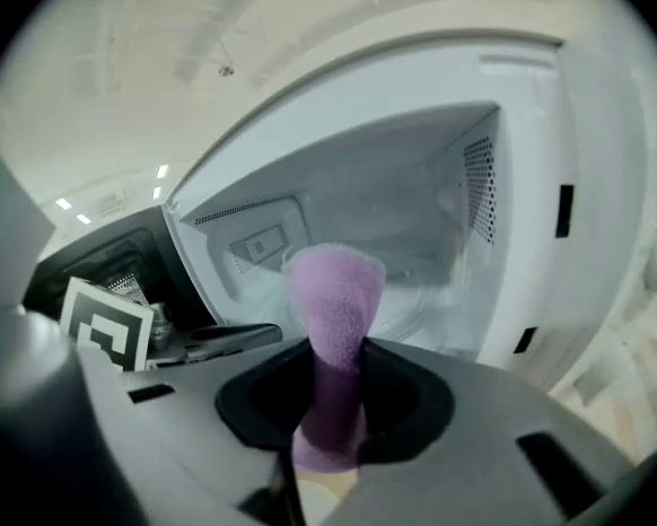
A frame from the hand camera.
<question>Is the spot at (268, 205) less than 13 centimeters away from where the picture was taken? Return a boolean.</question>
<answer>False</answer>
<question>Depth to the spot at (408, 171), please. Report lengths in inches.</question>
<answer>10.5 inches.</answer>
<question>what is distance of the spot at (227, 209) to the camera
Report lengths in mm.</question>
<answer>218 millimeters.</answer>
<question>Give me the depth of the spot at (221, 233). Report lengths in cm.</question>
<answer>22.2 centimeters.</answer>
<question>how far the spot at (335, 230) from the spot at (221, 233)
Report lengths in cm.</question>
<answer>23.8 centimeters.</answer>
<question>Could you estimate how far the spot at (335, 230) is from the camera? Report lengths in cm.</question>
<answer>38.4 centimeters.</answer>
